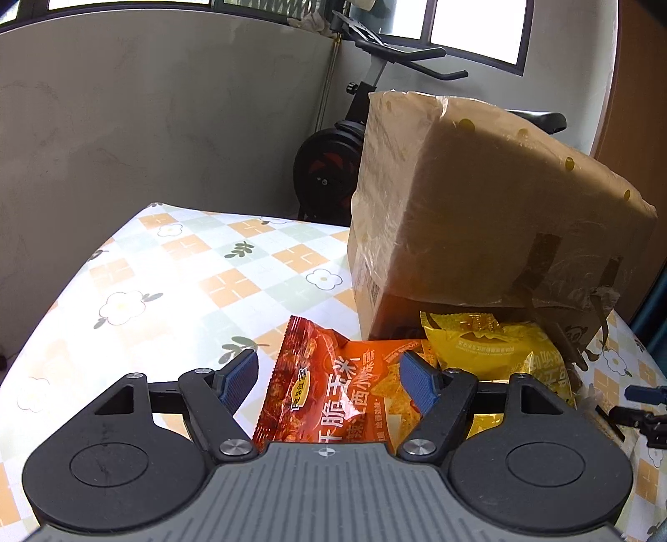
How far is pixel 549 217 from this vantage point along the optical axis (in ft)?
0.591

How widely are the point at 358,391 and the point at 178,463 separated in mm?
145

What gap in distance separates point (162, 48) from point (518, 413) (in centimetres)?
114.0

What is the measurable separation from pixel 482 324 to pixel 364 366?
0.094 m

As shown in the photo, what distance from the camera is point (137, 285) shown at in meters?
0.317

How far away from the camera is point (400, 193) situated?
0.207 metres

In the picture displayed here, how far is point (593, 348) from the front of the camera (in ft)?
1.108

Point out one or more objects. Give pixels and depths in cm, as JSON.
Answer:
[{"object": "table", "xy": [167, 284], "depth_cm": 33.1}, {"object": "red snack bag", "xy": [334, 392], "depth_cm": 18.9}, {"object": "cardboard box", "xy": [479, 217], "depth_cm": 19.1}]

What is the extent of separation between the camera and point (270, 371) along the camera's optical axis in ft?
0.858

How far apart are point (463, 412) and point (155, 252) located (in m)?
0.417

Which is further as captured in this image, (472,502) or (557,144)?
(557,144)

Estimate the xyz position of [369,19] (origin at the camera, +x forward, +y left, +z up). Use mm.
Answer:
(1240, -214, 1416)

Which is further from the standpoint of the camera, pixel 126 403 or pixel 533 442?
pixel 126 403

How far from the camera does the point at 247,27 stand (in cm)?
86.5

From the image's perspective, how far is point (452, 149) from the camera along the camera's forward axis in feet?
0.543

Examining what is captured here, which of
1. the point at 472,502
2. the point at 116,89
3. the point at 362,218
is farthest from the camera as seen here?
the point at 116,89

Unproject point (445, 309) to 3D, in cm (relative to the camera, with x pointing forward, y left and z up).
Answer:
(24.1, -9.3, -2.4)

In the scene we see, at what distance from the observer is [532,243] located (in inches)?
7.84
